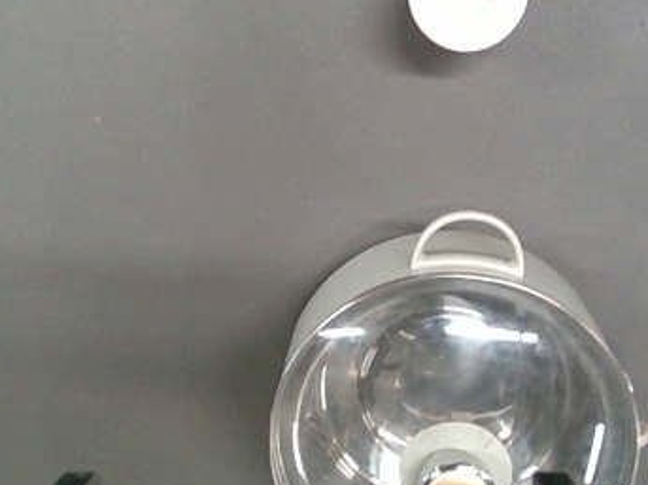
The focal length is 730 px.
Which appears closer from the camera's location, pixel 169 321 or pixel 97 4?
pixel 97 4

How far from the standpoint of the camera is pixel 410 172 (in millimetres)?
572

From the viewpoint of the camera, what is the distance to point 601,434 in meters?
0.496

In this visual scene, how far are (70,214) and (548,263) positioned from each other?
38.9cm

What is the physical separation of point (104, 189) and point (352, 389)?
0.838 feet

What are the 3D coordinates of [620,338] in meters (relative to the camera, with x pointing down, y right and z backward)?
(0.078, 0.242, -0.585)

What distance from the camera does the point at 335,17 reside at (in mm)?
552

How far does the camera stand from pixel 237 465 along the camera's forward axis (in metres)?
0.641

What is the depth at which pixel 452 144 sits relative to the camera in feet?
1.852

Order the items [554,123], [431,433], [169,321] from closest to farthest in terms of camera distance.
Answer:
[431,433] → [554,123] → [169,321]

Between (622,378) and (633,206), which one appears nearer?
(622,378)

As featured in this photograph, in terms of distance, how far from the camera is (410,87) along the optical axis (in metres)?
0.558

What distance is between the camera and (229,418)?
63.2 centimetres

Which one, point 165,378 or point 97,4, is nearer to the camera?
point 97,4

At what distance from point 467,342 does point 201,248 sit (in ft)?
0.744

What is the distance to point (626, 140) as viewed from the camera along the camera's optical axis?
552mm

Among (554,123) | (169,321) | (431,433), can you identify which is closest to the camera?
(431,433)

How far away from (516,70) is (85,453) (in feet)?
1.601

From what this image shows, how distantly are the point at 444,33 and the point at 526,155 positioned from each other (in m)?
0.135

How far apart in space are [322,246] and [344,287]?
9.6 cm

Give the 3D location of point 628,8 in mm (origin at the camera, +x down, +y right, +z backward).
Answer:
(-174, 226, -531)

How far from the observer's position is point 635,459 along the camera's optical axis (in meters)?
0.474

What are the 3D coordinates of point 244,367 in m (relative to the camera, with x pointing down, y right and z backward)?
(0.105, -0.066, -0.620)
